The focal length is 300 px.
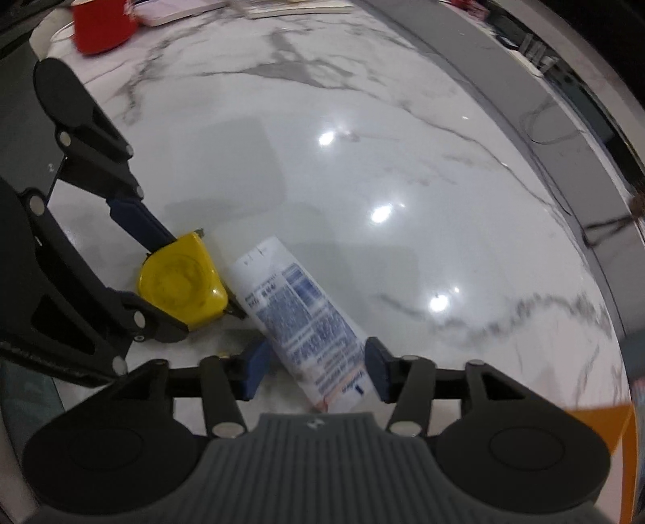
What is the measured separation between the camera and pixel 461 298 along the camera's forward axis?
23.1cm

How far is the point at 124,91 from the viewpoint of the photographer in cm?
22.9

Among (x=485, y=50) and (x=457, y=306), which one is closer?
(x=457, y=306)

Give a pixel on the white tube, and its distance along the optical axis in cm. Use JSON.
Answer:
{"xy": [298, 314], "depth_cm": 17.0}

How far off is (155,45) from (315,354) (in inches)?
16.31

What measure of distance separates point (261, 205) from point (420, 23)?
6.265 feet

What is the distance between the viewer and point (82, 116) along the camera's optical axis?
96 millimetres

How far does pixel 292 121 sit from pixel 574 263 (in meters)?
0.399

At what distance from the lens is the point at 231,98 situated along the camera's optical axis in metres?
0.251

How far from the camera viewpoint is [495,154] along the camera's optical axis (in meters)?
0.327

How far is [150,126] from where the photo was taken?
0.722 feet

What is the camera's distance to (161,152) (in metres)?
0.213

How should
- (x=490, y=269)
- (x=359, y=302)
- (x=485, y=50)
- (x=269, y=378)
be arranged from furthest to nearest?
(x=485, y=50) > (x=490, y=269) > (x=359, y=302) > (x=269, y=378)

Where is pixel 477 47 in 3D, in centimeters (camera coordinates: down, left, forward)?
(-118.9, -84.6, 109.8)

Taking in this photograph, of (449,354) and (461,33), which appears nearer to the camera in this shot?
(449,354)

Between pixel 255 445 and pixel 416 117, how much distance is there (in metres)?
0.356

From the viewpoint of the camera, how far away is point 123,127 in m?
0.214

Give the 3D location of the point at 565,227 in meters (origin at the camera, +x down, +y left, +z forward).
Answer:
(-0.063, -0.356, 0.324)
